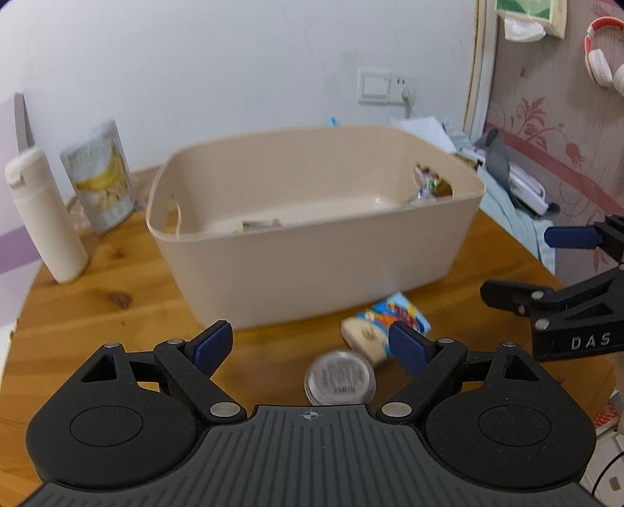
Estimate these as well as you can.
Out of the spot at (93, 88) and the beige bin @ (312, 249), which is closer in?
The beige bin @ (312, 249), by the look of it.

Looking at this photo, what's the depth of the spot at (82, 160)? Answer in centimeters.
Roughly 31.0 centimeters.

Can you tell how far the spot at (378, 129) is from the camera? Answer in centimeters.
About 35.2 centimeters.

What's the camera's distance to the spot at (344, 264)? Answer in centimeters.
The spot at (344, 264) sits about 20.4 centimeters away.

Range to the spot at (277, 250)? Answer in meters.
0.180 meters or so.

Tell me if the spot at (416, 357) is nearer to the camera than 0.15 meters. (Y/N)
Y

